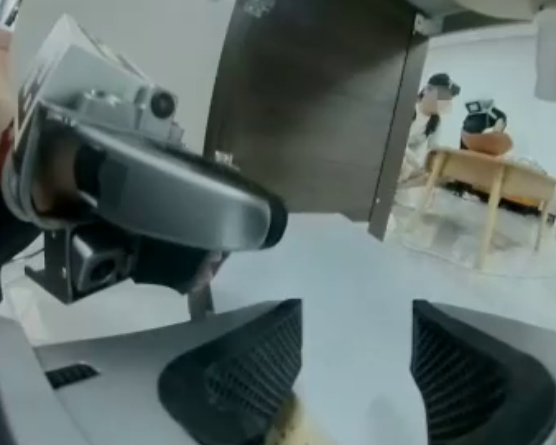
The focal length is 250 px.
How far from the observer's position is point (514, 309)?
529mm

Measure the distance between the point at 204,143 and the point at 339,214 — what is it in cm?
32.4

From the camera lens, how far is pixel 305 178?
0.50 metres

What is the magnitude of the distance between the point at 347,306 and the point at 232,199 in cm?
23.5

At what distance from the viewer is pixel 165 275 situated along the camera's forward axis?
0.501 feet

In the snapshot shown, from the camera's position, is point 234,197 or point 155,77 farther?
point 155,77

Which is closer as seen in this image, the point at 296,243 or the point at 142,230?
the point at 142,230

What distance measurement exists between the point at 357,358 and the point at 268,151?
36.9 centimetres

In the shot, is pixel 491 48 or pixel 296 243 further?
pixel 491 48

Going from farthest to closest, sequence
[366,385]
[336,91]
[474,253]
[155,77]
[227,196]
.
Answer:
[474,253]
[336,91]
[155,77]
[366,385]
[227,196]

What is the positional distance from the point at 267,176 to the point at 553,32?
1.568ft

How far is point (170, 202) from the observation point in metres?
0.10

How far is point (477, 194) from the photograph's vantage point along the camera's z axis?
96.58 inches

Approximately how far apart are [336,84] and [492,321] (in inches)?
19.23

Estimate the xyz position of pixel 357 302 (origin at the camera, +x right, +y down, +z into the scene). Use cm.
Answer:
(9.2, 10.0, 28.8)

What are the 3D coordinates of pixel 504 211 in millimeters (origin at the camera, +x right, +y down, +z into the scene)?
(2622, -45, 2135)

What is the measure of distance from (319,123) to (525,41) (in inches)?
170.49

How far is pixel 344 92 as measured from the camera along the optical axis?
0.45 metres

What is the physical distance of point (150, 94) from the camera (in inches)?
5.84

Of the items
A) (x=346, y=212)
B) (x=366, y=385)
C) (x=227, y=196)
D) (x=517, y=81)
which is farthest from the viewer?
(x=517, y=81)

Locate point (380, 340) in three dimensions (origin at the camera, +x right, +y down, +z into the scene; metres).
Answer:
(0.098, 0.125, 0.232)

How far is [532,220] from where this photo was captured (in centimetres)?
180.7

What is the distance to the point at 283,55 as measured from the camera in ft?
1.27
